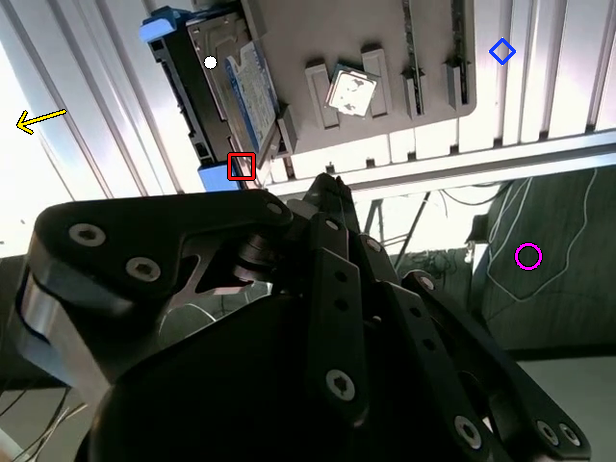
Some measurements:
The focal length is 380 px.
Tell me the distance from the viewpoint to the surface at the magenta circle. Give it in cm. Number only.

144.3

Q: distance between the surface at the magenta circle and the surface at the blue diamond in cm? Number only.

134.3

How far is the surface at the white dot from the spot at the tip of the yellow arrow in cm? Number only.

29.6

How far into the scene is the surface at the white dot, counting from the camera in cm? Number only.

19.2

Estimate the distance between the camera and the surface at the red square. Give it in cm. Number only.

21.6

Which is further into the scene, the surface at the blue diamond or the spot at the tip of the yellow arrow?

spot at the tip of the yellow arrow

